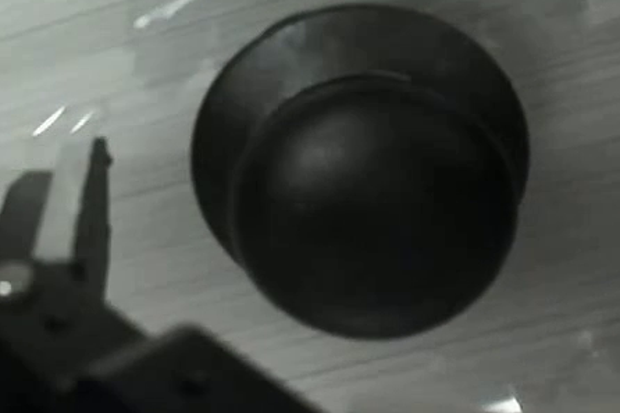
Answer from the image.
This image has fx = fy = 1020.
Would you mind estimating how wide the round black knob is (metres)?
0.056 meters

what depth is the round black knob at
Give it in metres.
0.158 meters

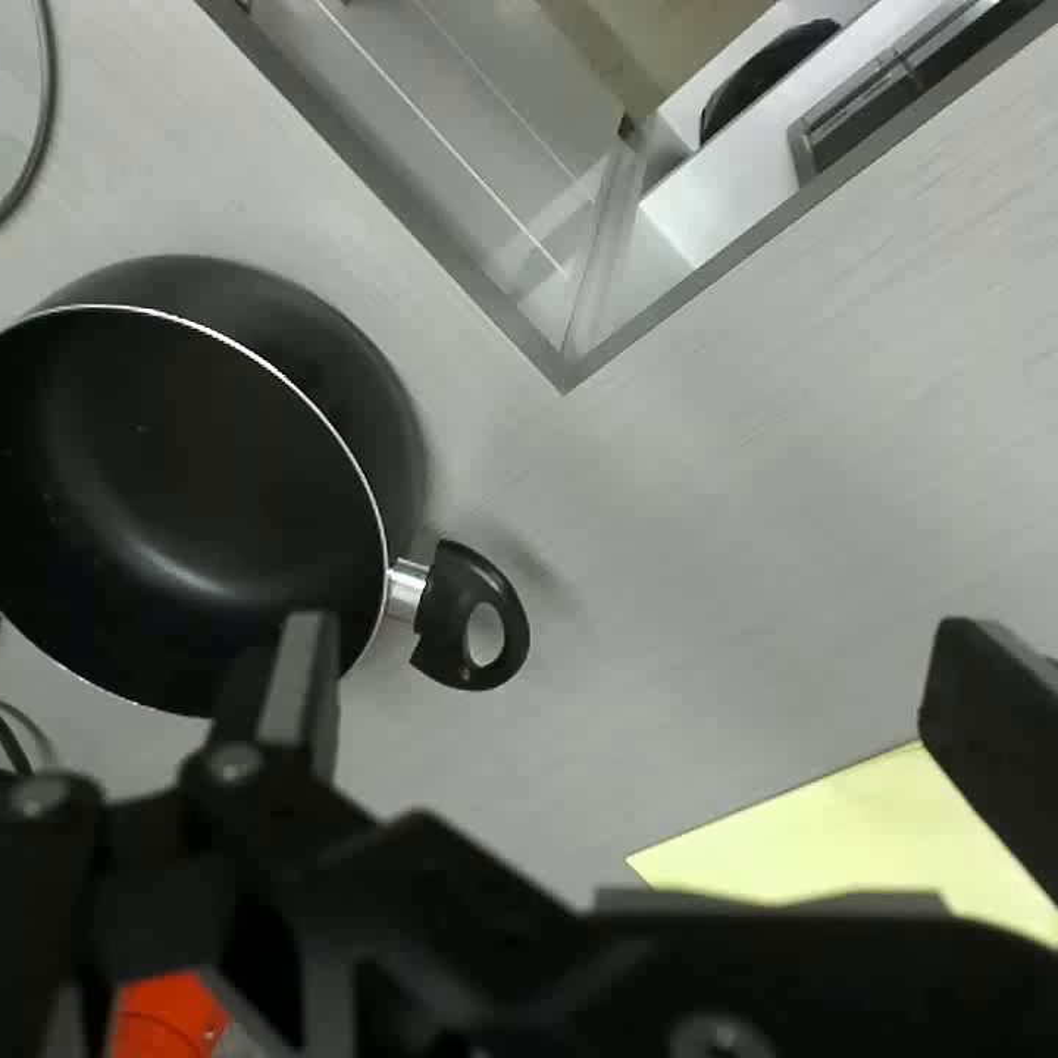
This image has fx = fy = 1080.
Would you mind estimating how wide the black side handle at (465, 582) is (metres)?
0.054 meters

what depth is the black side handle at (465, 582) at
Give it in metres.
0.501 meters

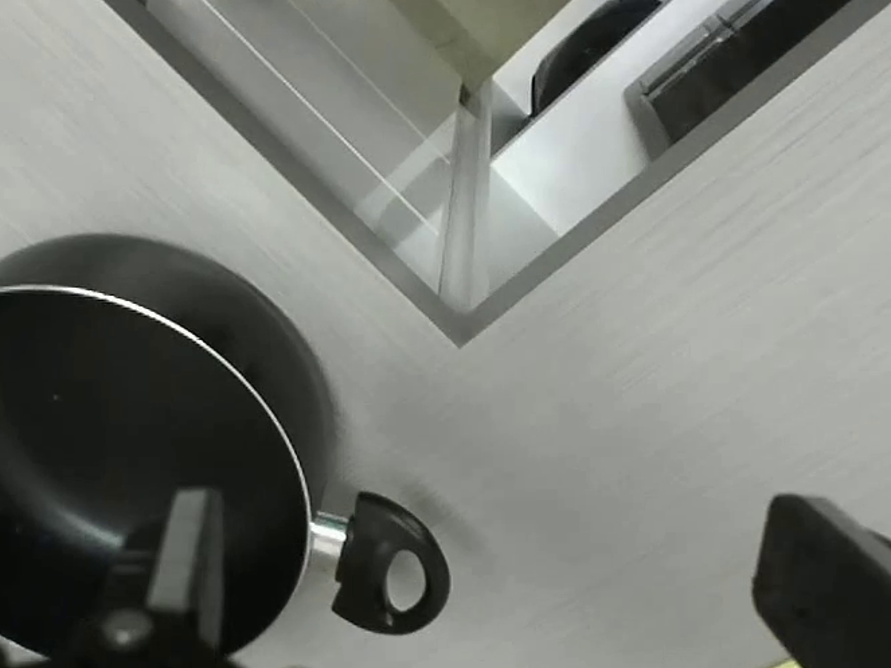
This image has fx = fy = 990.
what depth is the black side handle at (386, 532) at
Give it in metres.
0.483 meters

